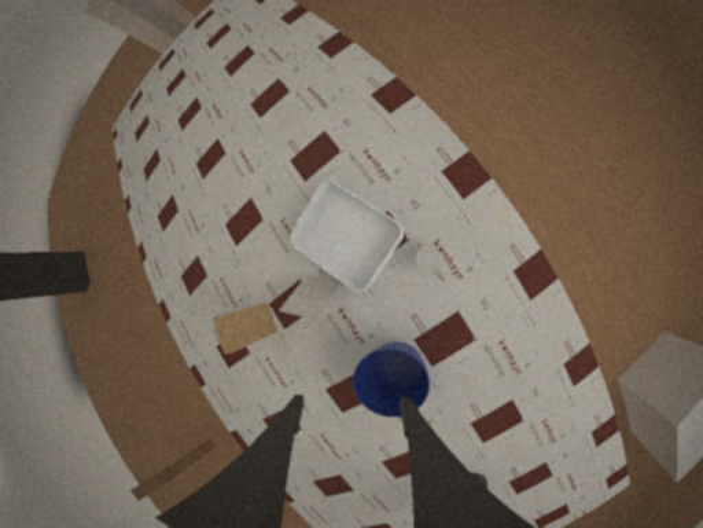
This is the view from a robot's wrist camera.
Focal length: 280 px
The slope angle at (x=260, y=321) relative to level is 90 degrees.
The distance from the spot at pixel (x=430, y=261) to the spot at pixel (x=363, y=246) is 4 inches.
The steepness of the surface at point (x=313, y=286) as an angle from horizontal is 60 degrees.
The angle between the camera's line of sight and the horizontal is 73 degrees.
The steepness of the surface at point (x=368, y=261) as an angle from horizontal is 0 degrees.
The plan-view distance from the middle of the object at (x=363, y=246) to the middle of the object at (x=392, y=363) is 9 inches.
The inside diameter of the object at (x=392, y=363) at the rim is 4 inches.
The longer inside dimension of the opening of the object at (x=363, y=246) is 6 inches.
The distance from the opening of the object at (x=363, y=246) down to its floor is 1 inch.
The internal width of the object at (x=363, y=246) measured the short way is 5 inches.
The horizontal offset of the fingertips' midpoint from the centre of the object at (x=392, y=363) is 5 inches.
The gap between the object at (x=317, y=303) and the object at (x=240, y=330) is 3 inches.
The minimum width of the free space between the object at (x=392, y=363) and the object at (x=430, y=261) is 4 inches.
